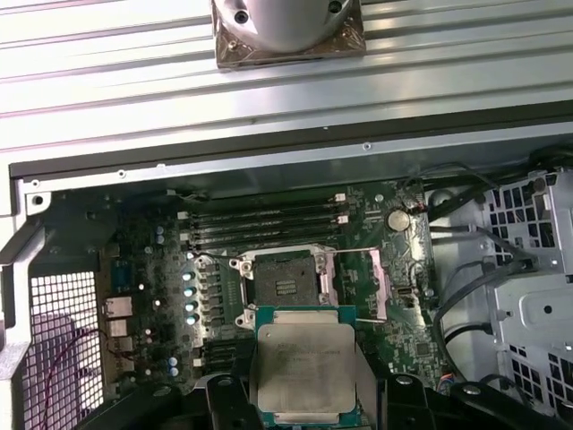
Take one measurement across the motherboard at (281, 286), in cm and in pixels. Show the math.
Physical span ~ 30.4 cm
Endpoints: (109, 291), (433, 282)
Span in the image = sqrt((433 - 109)**2 + (291 - 282)**2) = 324 px
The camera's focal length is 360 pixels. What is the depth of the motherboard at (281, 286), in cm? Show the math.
Depth = focal length * physical span / span in the image = 360 * 30.4 / 324 = 33.8 cm
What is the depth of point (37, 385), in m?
0.225
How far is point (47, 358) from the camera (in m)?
0.238
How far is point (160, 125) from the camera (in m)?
0.377
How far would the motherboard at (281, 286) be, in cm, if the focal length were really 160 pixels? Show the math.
Depth = focal length * physical span / span in the image = 160 * 30.4 / 324 = 15.0 cm
